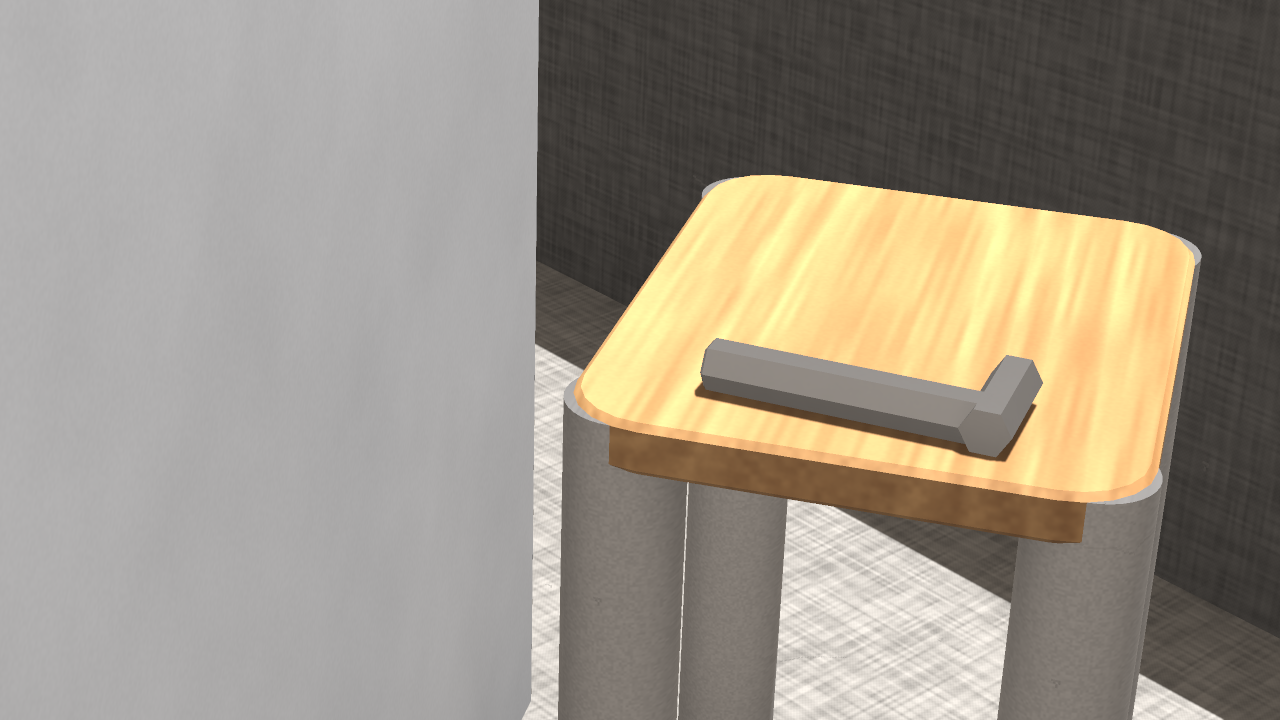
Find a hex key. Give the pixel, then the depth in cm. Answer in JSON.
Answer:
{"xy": [878, 393], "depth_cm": 31.6}

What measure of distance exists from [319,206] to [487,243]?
86 millimetres

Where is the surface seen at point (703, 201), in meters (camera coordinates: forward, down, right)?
(0.388, -0.026, 0.010)

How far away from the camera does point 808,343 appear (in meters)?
0.341

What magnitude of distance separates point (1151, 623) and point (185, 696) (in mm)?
275

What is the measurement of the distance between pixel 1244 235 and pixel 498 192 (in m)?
0.169

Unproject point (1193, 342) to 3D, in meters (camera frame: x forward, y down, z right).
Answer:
(0.499, -0.004, 0.118)

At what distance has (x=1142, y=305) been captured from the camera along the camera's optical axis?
35.7 centimetres

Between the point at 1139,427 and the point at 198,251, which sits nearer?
the point at 198,251

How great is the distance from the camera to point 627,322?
0.346 metres

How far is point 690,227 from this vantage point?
37.8cm

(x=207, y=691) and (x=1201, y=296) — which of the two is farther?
(x=1201, y=296)

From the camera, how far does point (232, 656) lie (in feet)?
0.996

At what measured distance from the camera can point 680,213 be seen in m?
0.615

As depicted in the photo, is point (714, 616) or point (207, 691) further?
point (714, 616)

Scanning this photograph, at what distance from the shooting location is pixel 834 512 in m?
0.546

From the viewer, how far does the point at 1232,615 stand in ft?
1.678

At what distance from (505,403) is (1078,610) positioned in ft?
0.463
